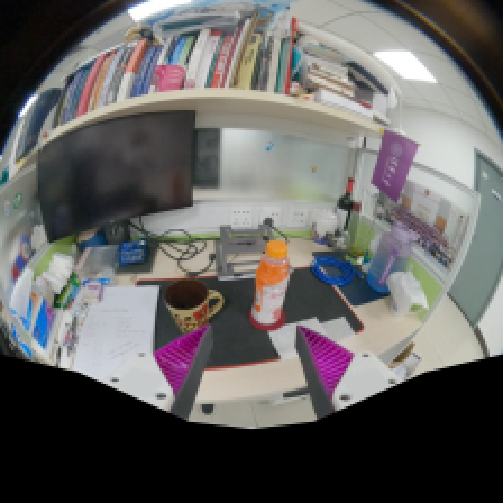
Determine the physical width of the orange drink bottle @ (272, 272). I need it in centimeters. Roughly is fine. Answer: 5 cm.
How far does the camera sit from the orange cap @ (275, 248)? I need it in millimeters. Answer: 331 mm.
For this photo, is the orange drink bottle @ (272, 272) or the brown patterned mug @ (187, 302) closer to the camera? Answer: The orange drink bottle.
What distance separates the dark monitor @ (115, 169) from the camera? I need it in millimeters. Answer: 418 mm.
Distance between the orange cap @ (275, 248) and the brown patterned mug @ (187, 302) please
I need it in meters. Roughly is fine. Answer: 0.23 m.
